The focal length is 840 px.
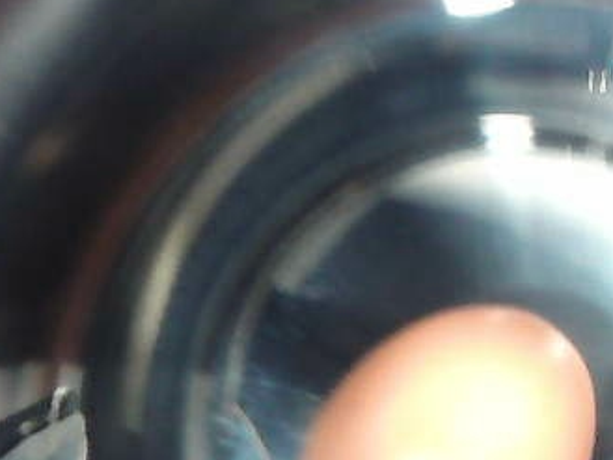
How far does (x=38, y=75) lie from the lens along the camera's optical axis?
0.15 m

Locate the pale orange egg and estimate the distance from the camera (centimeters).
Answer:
(449,459), 12.7 centimeters

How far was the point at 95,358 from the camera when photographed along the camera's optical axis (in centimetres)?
17.9

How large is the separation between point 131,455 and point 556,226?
4.29 inches

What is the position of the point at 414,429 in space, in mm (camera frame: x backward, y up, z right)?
(-130, -31, 17)

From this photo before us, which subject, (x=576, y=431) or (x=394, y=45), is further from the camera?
(x=394, y=45)

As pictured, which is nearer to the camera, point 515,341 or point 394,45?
point 515,341

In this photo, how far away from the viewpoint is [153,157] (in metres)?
0.18

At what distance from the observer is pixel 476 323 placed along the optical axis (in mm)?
138

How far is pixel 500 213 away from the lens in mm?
199

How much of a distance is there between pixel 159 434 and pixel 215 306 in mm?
31

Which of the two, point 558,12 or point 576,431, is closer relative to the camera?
point 576,431

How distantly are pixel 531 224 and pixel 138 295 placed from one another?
92 mm

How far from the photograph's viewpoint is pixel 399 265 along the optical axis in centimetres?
20.2

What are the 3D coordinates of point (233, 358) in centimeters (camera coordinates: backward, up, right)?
(-19.5, -3.0, -1.7)

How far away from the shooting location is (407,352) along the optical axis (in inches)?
5.46

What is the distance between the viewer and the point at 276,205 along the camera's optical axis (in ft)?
0.64

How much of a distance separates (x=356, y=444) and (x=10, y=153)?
78 mm
